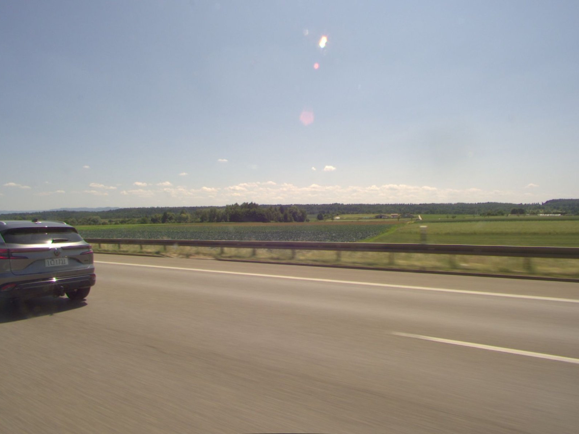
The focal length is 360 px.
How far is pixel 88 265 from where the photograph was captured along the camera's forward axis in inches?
219

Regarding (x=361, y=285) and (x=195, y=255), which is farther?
(x=195, y=255)

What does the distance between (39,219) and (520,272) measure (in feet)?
38.8

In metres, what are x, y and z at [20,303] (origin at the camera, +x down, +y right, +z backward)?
(1.21, -3.92, -5.11)

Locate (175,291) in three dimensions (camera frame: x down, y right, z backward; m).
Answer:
(1.68, -2.67, -8.27)

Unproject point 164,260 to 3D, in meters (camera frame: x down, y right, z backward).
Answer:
(1.86, -5.51, -15.57)

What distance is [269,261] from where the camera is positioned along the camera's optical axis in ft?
46.6

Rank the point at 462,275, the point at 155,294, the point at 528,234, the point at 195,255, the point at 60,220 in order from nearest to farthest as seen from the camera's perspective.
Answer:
1. the point at 60,220
2. the point at 155,294
3. the point at 462,275
4. the point at 195,255
5. the point at 528,234

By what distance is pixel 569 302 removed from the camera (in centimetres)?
695

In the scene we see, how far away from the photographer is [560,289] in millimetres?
8359

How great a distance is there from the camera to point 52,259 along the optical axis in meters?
5.04

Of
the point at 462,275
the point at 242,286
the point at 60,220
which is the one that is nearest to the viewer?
the point at 60,220

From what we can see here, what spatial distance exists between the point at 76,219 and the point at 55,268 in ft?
6.49

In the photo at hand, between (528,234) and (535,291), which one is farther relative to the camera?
(528,234)

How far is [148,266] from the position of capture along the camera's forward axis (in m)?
13.5

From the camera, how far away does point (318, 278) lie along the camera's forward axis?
10.2 meters

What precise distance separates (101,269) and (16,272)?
3.65ft

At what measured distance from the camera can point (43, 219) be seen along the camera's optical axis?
636 centimetres

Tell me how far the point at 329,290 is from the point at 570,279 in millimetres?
6377

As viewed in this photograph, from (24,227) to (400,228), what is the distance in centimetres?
7190

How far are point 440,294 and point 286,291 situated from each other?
339 cm

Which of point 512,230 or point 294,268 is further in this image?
point 512,230

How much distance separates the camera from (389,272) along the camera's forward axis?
11353mm
